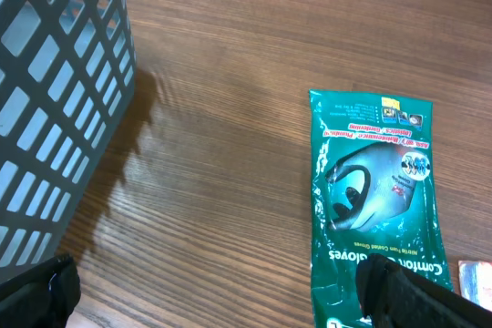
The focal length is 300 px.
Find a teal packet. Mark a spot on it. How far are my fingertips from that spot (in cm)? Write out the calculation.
Where the fingertips would meet: pixel (219, 269), depth ~ 9.5 cm
Teal packet: pixel (374, 197), depth ~ 29.8 cm
Forward = object depth - fingertip depth = 29.8 - 9.5 = 20.3 cm
Right of the fingertips ~ 15.4 cm
Down from the fingertips ~ -0.1 cm
Distance = sqrt(forward**2 + right**2 + down**2) = sqrt(20.3**2 + 15.4**2 + (-0.1)**2) = 25.5 cm
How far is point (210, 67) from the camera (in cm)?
36.6
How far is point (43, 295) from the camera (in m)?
0.078
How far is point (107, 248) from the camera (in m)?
0.295
